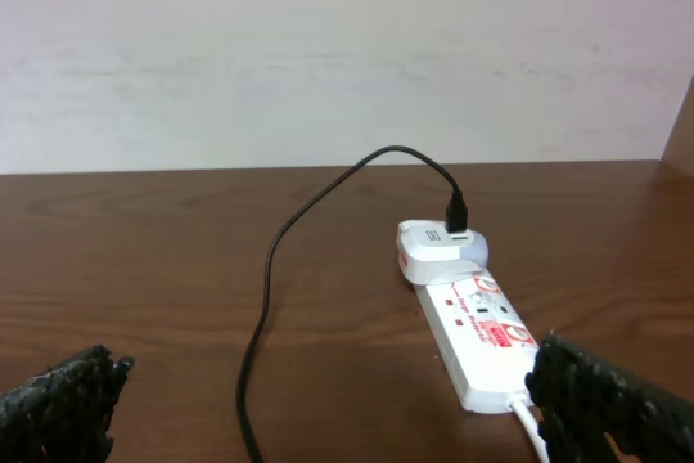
Operator: Sorting the image centre and the power strip at 482,337 by x ascending, which comes first, the centre or the object?
Robot: the centre
Operator: If the photo is revealed on screen with a downward wipe, which of the adapter at 440,246 or the power strip at 482,337 shows up first?
Robot: the adapter
